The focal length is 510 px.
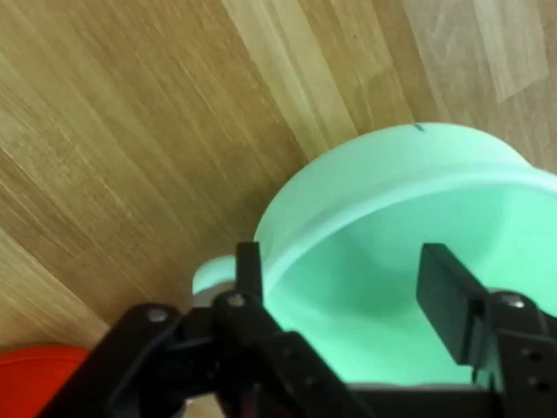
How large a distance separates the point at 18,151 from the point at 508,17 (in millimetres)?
234

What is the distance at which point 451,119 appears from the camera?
0.875ft

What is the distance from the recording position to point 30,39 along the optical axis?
195mm

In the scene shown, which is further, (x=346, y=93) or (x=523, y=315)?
(x=346, y=93)

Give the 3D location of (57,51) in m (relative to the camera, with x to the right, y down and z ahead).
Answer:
(-0.089, -0.064, 0.200)

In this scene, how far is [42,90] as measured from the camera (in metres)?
0.21

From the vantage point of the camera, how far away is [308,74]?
23.3 cm

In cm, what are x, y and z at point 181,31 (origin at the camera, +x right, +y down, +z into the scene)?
(-4.1, -7.4, 20.9)

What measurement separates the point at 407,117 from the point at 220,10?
0.11m

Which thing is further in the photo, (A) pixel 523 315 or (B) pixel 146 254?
(B) pixel 146 254

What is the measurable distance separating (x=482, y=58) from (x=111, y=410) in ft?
0.78

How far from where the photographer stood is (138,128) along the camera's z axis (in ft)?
0.74

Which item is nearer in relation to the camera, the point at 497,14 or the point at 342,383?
the point at 342,383

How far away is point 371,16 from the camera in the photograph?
228 millimetres

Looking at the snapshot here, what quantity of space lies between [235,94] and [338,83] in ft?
0.16

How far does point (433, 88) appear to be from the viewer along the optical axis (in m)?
0.26

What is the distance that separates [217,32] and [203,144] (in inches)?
2.03

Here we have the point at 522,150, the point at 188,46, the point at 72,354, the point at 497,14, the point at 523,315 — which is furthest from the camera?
the point at 522,150

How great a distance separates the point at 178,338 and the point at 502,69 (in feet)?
0.73

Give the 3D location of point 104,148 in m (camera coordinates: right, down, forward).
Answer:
(-0.079, -0.028, 0.225)

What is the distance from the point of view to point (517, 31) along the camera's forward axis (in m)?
0.25

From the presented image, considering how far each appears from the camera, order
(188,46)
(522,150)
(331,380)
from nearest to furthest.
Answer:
(331,380) → (188,46) → (522,150)

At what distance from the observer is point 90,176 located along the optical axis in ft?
0.76
